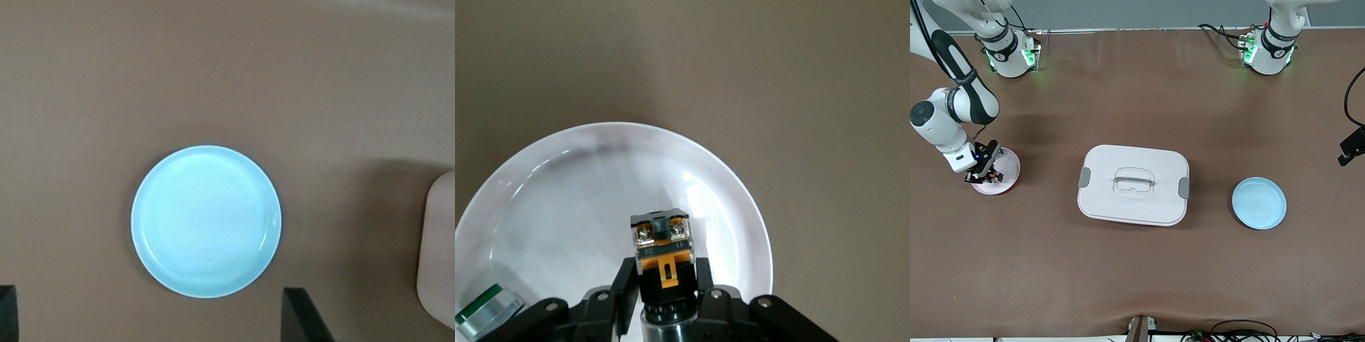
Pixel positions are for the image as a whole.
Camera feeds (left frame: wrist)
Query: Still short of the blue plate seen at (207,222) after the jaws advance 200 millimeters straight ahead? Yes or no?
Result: yes
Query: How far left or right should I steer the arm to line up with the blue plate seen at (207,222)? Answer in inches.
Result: The off-center distance of the blue plate seen at (207,222) from the gripper centerline is 1.9 inches to the right.
